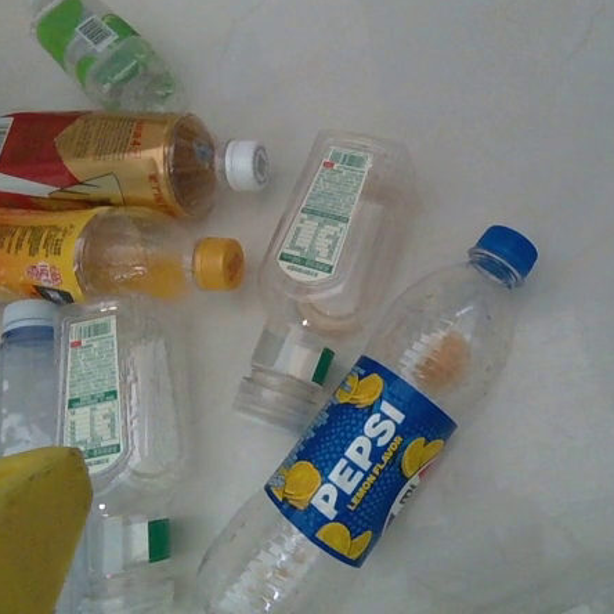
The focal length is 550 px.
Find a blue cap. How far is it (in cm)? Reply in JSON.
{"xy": [499, 241], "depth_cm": 26.9}
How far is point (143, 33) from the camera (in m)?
0.44
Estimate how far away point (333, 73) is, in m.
0.39
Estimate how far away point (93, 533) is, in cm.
26.3
